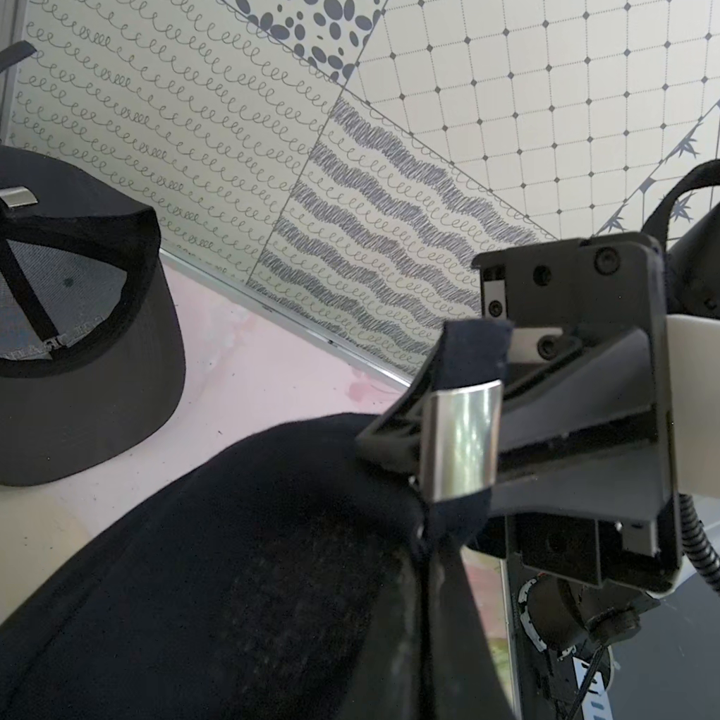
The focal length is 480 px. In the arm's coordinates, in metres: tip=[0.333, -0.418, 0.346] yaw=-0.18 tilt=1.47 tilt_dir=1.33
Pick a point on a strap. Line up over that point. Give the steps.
Strap: pixel (472, 347)
Going straight down, the gripper lands at: (425, 564)
Gap right in the picture ≈ -0.011 m (measured in the arm's xy plane; from this camera angle, the point appears right of the landing spot)
Gap up in the picture ≈ 0.018 m
Picture right, in the arm's axes = (cos(yaw), sin(yaw)) = (cos(-0.18), sin(-0.18)) = (0.984, -0.179)
Picture up, in the arm's axes = (-sin(yaw), cos(yaw)) = (0.179, 0.984)
Move = gap right × picture right + gap up × picture up = -0.011 × (0.984, -0.179) + 0.018 × (0.179, 0.984) = (-0.008, 0.020) m
New position = tip + move = (0.333, -0.418) + (-0.008, 0.020) = (0.325, -0.398) m
Distance to move = √((-0.008)² + 0.020²) = 0.022 m
Lined up before moving (within 0.02 m)? 0.022 ≥ 0.02, so no
